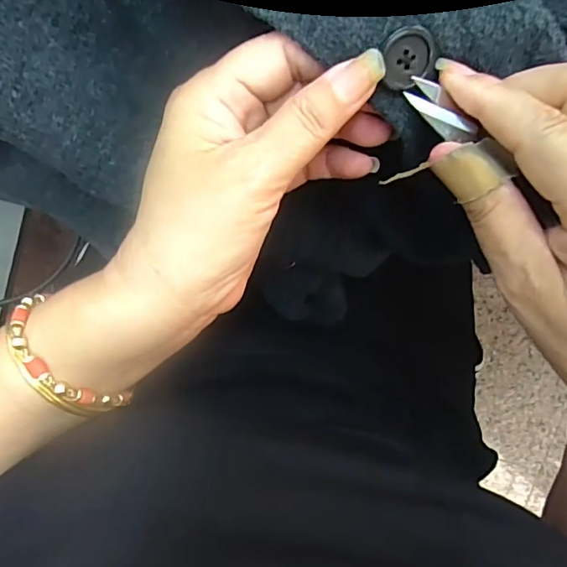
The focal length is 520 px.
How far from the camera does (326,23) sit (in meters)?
0.188

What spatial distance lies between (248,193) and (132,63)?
4.98 inches

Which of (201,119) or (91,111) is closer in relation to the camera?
(201,119)

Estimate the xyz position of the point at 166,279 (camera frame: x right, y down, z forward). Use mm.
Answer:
(-42, -1, 188)

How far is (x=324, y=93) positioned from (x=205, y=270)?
0.077 meters

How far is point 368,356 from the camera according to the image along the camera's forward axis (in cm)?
37.0

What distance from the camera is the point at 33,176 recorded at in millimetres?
264

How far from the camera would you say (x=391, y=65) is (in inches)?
7.37

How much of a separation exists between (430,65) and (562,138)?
0.057 meters

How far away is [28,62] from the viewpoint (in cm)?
22.0

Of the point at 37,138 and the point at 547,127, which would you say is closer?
the point at 547,127

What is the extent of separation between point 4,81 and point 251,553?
0.679 feet

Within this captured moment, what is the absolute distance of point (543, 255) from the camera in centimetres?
18.5

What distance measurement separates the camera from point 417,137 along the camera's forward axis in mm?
203

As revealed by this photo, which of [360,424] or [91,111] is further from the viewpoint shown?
[360,424]

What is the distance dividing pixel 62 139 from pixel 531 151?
7.55 inches

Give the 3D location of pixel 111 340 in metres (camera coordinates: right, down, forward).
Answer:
(-0.066, 0.022, 0.199)

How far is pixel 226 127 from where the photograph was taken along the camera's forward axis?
0.629 ft

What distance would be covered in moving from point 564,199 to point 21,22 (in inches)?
8.87

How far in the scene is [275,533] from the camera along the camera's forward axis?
18.9cm

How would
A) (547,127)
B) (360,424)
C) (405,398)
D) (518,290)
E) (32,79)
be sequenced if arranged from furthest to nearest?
(405,398)
(360,424)
(32,79)
(518,290)
(547,127)

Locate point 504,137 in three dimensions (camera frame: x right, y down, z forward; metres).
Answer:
(0.077, -0.051, 0.181)

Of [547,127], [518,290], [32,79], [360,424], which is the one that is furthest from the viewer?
[360,424]
